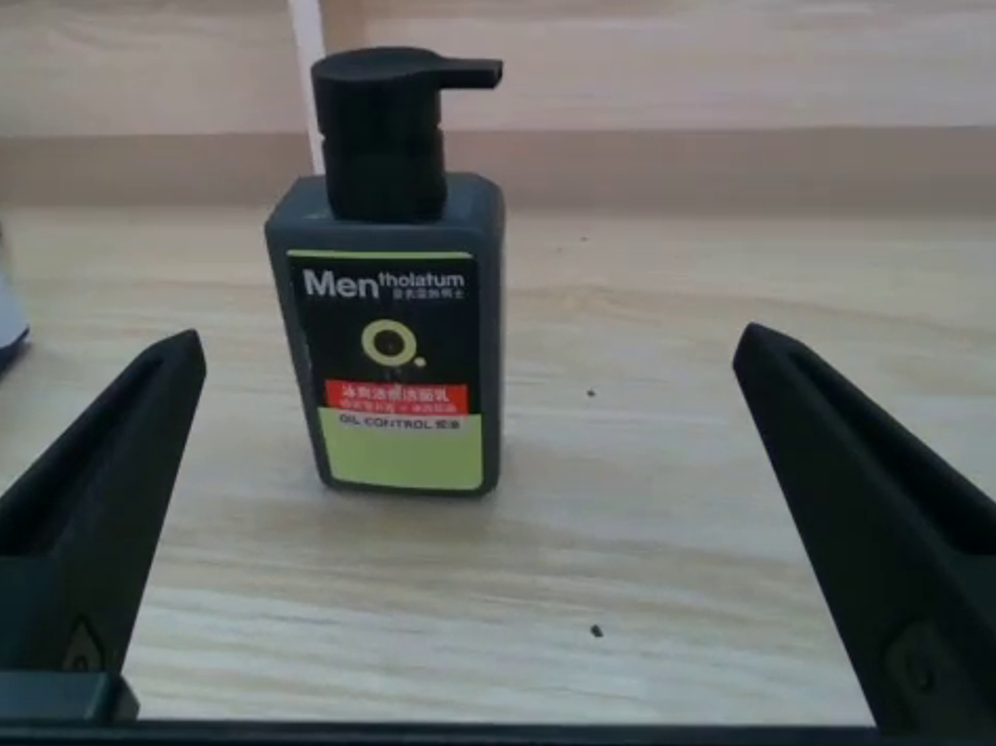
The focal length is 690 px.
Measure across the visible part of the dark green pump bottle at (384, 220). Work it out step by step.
Physical span ≈ 14.0 cm
Endpoints: (384, 49), (384, 490)
Span in the image = 490 − 49 = 441 px
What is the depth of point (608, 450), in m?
0.263
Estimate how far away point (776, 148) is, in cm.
46.5
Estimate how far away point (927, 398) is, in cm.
27.4
